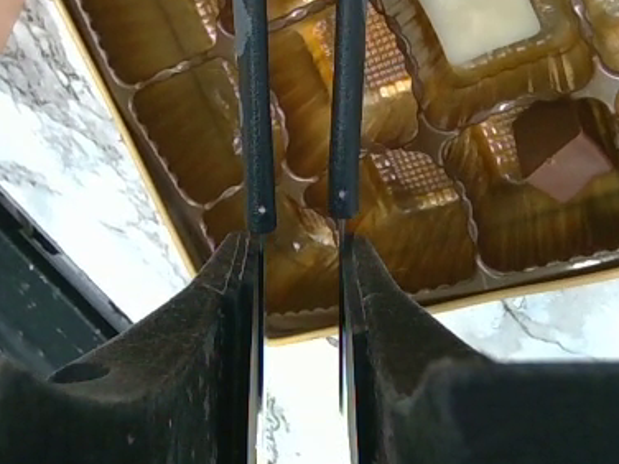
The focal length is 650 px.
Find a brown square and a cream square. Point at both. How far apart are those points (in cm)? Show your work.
Brown square: at (563, 153), depth: about 16.9 cm
Cream square: at (478, 2), depth: about 17.6 cm
Difference across the image: about 4.6 cm
Depth difference = 17.6 - 16.9 = 0.7 cm
Straight-line distance = sqrt(difference across the image^2 + depth difference^2) = sqrt(4.6^2 + 0.7^2) = 4.7 cm
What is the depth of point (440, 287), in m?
0.182
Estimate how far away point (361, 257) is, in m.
0.124
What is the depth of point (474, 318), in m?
0.244
